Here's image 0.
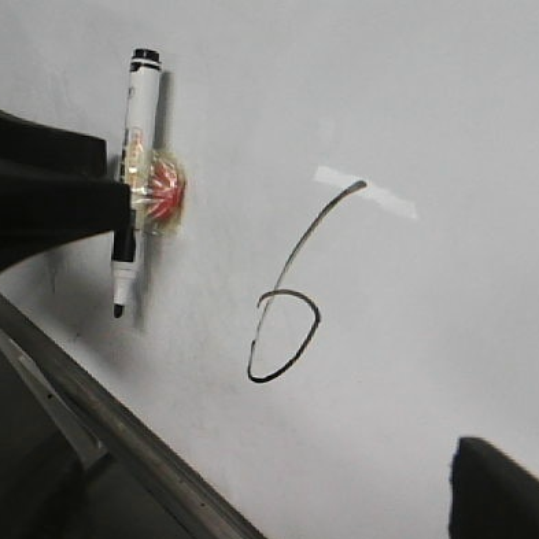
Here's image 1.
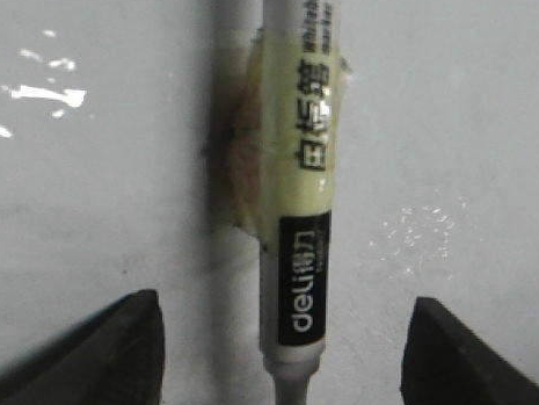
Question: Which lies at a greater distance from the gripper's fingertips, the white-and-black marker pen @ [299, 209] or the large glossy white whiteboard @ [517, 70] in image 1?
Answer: large glossy white whiteboard

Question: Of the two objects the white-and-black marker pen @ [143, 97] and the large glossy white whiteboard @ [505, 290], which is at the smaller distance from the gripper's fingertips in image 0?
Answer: large glossy white whiteboard

